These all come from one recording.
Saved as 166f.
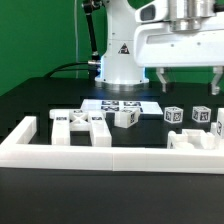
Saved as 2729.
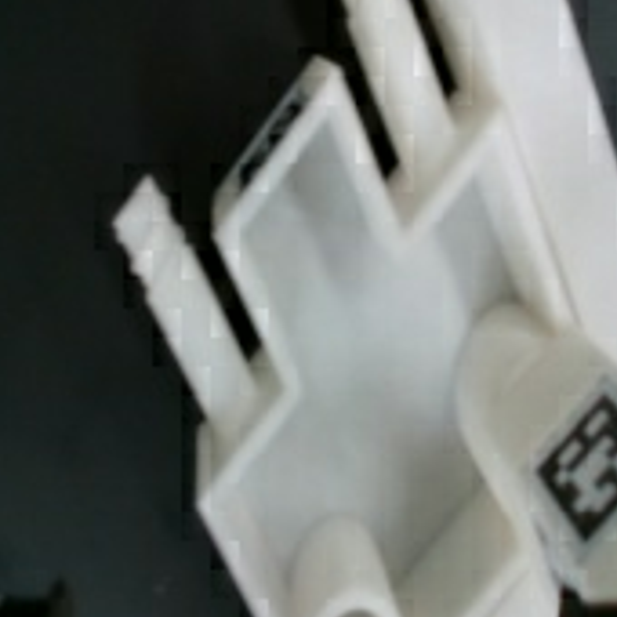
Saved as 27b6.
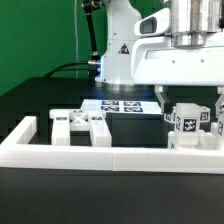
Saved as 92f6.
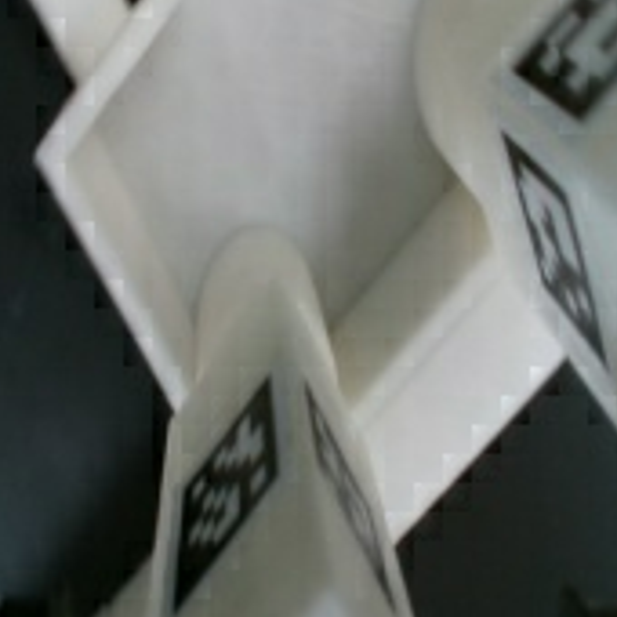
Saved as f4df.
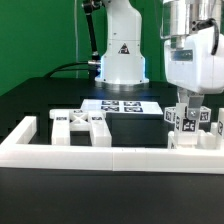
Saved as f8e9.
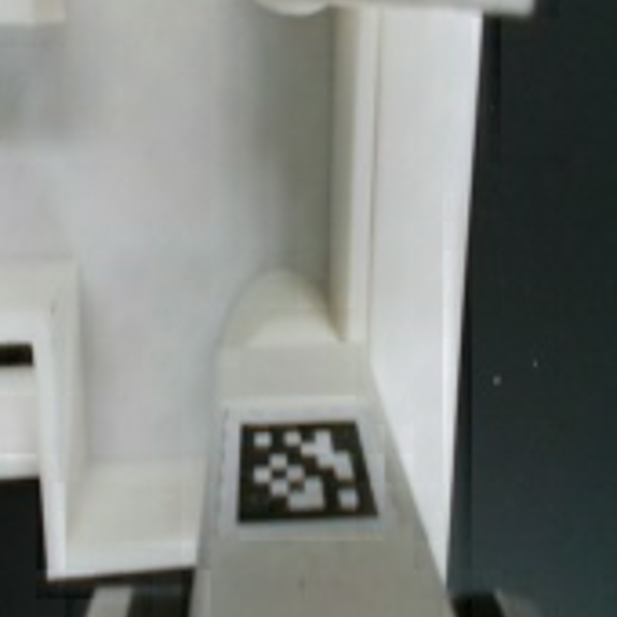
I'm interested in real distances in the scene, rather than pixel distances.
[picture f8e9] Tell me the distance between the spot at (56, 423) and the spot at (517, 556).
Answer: approximately 13.3 centimeters
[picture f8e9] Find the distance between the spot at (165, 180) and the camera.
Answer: approximately 14.3 centimeters
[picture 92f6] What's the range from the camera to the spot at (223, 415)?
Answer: approximately 10.4 centimeters
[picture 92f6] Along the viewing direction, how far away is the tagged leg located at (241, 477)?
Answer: approximately 8.8 centimeters
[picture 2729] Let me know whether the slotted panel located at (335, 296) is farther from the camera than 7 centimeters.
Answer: yep
